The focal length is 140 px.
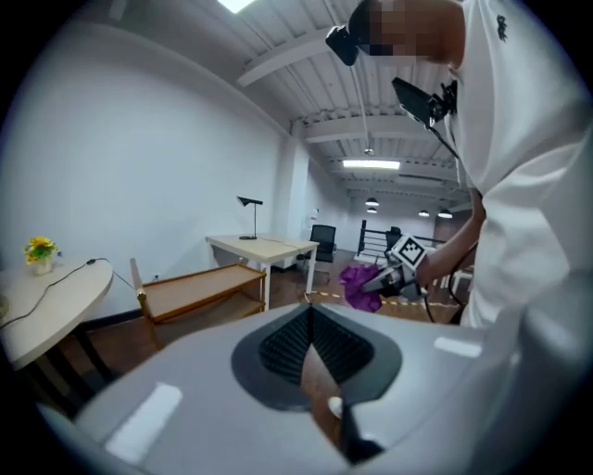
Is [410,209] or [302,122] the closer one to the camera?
[302,122]

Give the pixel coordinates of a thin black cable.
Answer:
[439, 136]

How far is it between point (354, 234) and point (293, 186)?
371.2 cm

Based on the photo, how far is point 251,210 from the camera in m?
1.855

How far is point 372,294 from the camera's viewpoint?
32.5 cm

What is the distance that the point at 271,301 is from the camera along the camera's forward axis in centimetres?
154.3

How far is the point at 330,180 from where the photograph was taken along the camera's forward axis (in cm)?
409.9

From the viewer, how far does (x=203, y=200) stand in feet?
4.195

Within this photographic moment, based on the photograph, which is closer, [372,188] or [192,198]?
[192,198]

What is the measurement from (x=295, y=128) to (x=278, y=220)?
1.651 m

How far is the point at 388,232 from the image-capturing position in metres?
2.745

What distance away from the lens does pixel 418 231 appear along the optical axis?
13.430ft

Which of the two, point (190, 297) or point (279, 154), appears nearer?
point (190, 297)

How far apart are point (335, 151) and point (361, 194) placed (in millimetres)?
2373

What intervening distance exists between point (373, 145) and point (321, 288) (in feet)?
9.824

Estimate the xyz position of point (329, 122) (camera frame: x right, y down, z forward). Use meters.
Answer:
(0.538, -1.946, 1.955)

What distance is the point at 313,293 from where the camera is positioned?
177.8 cm

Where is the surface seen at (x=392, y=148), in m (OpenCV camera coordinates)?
(2.005, -1.879, 2.338)
